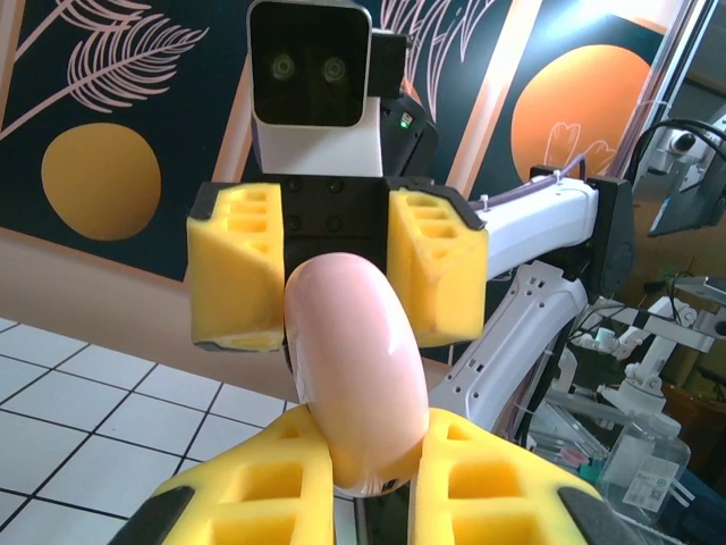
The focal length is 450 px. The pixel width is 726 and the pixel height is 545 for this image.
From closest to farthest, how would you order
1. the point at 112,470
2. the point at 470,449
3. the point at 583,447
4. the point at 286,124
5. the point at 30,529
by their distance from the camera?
the point at 470,449 → the point at 286,124 → the point at 30,529 → the point at 112,470 → the point at 583,447

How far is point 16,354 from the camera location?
56.7 cm

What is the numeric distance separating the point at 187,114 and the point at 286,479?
0.710 meters

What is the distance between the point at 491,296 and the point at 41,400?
63.4 cm

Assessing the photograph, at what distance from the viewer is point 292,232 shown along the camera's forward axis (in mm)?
177

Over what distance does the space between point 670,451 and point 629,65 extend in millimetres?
620

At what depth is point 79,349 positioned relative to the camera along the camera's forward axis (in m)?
0.633

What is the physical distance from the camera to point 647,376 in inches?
47.74

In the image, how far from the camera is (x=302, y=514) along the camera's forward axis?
5.7 cm

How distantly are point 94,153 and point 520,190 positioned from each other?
62.2cm

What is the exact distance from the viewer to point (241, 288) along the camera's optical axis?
108 millimetres

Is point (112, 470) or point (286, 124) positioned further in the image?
point (112, 470)

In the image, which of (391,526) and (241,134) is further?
(241,134)

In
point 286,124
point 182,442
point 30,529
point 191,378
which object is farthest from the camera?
point 191,378

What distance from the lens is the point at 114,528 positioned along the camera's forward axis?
1.245ft

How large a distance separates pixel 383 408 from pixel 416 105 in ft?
0.717

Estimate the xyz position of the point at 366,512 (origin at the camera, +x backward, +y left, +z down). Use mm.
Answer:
(-494, -7, 263)

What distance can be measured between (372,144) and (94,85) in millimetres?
654

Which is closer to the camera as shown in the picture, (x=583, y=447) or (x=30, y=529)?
(x=30, y=529)

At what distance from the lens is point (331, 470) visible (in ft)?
0.219

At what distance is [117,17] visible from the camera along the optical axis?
2.103 feet

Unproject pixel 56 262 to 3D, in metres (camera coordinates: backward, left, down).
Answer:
(-0.697, 0.478, -0.019)

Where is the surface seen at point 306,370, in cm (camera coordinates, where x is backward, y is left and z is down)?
(-7.8, 0.9, 1.7)
